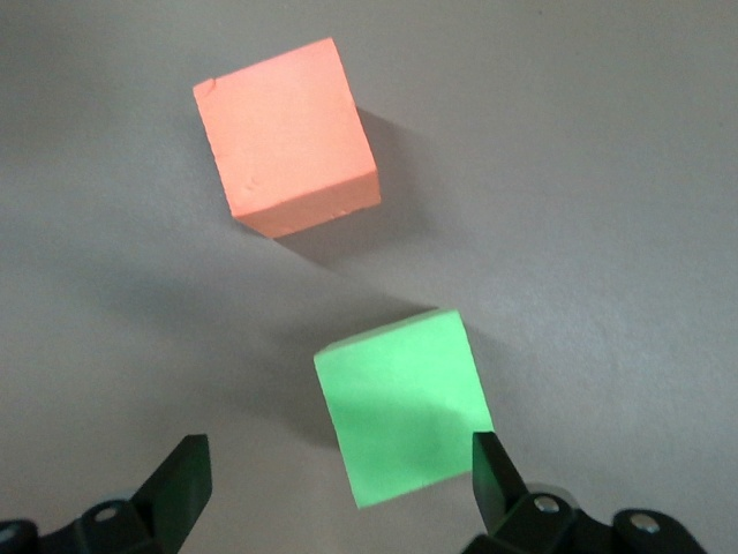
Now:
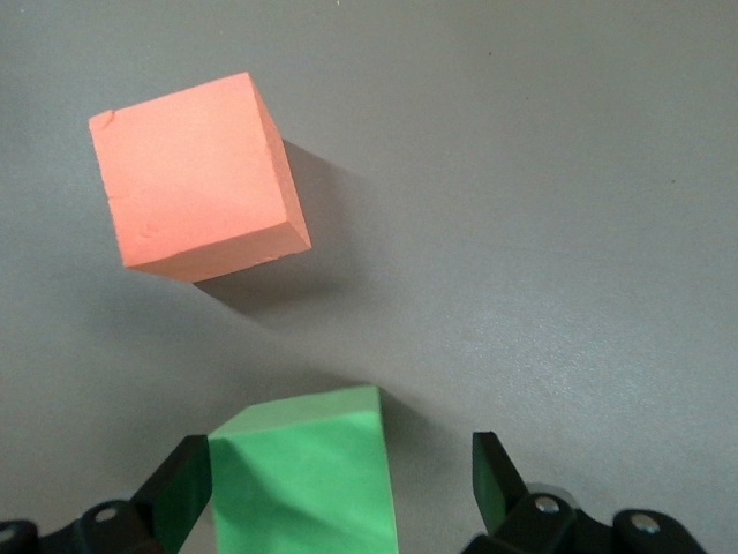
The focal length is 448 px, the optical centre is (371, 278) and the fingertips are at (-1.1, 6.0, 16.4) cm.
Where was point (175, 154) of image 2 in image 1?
[272, 114]
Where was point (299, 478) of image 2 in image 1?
[400, 377]
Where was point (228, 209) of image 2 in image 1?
[322, 162]
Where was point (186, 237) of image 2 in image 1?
[285, 188]
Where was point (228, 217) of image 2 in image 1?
[322, 169]
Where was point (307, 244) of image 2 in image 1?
[378, 198]
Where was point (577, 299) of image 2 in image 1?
[629, 239]
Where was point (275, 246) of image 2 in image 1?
[353, 199]
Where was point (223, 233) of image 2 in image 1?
[318, 184]
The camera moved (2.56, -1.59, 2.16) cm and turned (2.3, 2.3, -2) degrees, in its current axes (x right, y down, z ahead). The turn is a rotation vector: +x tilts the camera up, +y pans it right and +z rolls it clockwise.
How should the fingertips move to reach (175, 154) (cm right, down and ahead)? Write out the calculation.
Match in image 1: (272, 114)
Lens distortion: small
Corrected for the turn = (272, 114) rotated by (-2.3, -2.3, 2) degrees = (260, 129)
Disparity in x = 260 - 175 = 85 px
Pixels from centre = 260 - 371 = -111 px
Depth = (focal length * move right - pixels from centre * move ahead) / disparity = (448 * 2.56 - (-111) * 2.16) / 85 = (1146.88 - (-239.76)) / 85 = 1386.64 / 85 = 16.3 cm
Right of the camera = (x - centre x) * depth / focal length = (175 - 371) * 16.3 / 448 = -7.1 cm
Down from the camera = (y - centre y) * depth / focal length = (154 - 278) * 16.3 / 448 = -4.5 cm
From the fingertips = (right, down, depth) - fingertips = (-7.1, -4.5, 16.3) - (-1.1, 6.0, 16.4) = (-6.0, -10.5, -0.1) cm
Would the fingertips close on that exact spot? no
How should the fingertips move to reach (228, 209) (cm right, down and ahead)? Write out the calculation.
Match in image 1: (322, 162)
Lens distortion: small
Corrected for the turn = (322, 162) rotated by (-2.3, -2.3, 2) degrees = (308, 179)
Disparity in x = 308 - 228 = 80 px
Pixels from centre = 308 - 371 = -63 px
Depth = (focal length * move right - pixels from centre * move ahead) / disparity = (448 * 2.56 - (-63) * 2.16) / 80 = (1146.88 - (-136.08)) / 80 = 1282.96 / 80 = 16.0 cm
Right of the camera = (x - centre x) * depth / focal length = (228 - 371) * 16.0 / 448 = -5.1 cm
Down from the camera = (y - centre y) * depth / focal length = (209 - 278) * 16.0 / 448 = -2.5 cm
From the fingertips = (right, down, depth) - fingertips = (-5.1, -2.5, 16.0) - (-1.1, 6.0, 16.4) = (-4.0, -8.5, -0.4) cm
Would the fingertips close on that exact spot? no
